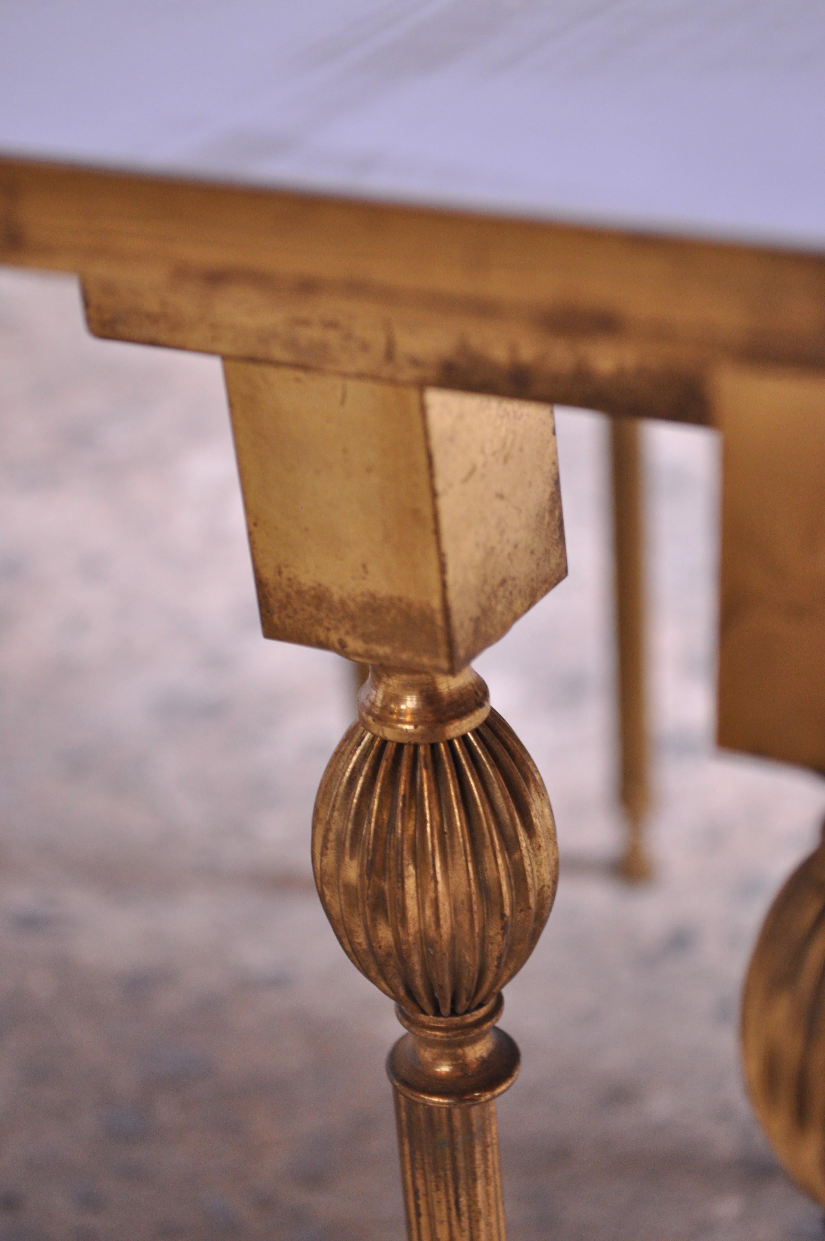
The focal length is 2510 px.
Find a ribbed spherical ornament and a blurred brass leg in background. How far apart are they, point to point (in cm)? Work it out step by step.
Ribbed spherical ornament: at (435, 863), depth ≈ 44.4 cm
Blurred brass leg in background: at (633, 642), depth ≈ 155.3 cm
Gap across the image ≈ 13.6 cm
Depth gap = 155.3 − 44.4 = 110.9 cm
Total distance = √(gap across the image² + depth gap²) = √(13.6² + 110.9²) = 111.7 cm
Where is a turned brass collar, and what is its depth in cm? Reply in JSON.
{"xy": [423, 704], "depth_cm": 44.5}
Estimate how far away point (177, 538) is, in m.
2.20
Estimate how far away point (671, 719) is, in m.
1.89
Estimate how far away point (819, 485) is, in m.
0.34
